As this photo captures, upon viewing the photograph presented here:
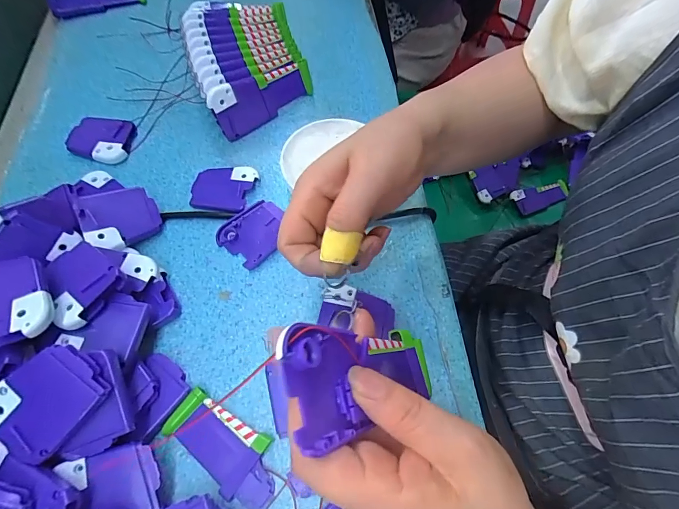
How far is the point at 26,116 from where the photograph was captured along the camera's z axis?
397 millimetres

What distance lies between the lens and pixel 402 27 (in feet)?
2.226

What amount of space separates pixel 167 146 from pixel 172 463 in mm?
297

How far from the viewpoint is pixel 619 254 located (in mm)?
217

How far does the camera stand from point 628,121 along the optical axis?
24.0 cm

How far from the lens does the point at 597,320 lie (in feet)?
0.764

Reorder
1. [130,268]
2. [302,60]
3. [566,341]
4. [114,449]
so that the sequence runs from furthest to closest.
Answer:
[302,60] > [130,268] > [566,341] > [114,449]

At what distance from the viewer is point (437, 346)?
0.295 m

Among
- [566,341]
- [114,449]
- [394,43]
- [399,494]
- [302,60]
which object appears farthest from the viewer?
[394,43]

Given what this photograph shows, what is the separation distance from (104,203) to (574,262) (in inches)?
14.72

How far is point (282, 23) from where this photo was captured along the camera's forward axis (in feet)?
1.403

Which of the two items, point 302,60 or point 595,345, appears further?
point 302,60

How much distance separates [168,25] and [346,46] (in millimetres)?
231

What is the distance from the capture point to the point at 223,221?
0.342 metres

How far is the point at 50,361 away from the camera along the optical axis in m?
0.217

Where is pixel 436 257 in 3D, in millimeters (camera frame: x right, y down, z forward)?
(88, 3, 330)

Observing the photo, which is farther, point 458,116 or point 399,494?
point 458,116

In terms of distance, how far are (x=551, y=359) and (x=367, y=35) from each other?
1.454 ft

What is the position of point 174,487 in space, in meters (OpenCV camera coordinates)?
(-0.114, 0.161, 0.250)

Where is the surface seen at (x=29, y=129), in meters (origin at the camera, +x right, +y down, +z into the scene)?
(-0.330, -0.133, 0.385)

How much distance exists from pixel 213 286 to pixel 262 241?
0.058 meters

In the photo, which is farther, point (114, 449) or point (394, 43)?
point (394, 43)

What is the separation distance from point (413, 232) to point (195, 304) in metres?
0.204
